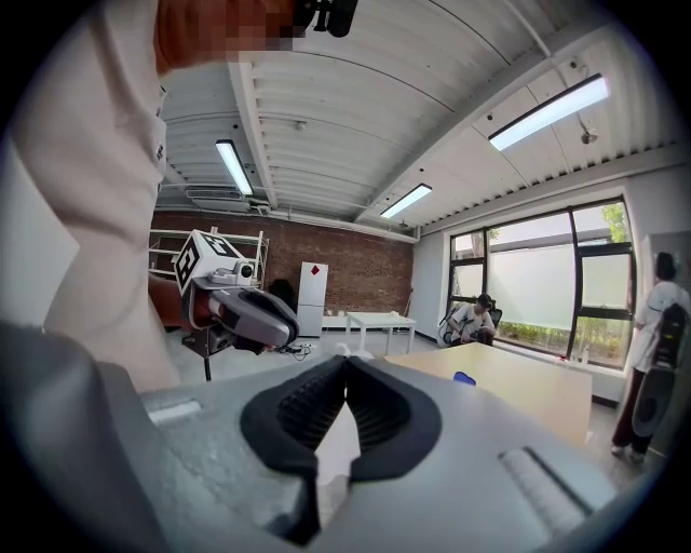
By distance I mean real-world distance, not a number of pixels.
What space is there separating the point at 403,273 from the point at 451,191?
2.733 m

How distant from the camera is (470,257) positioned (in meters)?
3.296

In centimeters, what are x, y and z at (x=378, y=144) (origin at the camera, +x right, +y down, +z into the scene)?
(41.0, -170.1, 176.2)

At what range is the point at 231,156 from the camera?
4.936ft

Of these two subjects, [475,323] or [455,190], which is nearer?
[475,323]

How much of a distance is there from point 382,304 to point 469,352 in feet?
11.686

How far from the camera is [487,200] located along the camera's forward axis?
240.7cm

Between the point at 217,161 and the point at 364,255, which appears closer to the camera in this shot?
the point at 217,161

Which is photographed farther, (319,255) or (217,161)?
(319,255)

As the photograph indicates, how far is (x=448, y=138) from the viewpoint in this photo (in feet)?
4.076

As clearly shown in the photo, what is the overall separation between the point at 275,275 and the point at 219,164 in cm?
260.5

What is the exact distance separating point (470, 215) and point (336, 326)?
4.092 metres

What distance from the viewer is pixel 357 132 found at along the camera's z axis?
63.03 inches

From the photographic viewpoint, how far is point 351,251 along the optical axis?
14.126 feet

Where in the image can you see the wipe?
[337, 455]

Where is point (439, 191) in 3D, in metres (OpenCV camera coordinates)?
(1.718, -1.538, 2.575)

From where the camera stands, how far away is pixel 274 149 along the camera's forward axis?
1.920 m

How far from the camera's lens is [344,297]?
4248mm
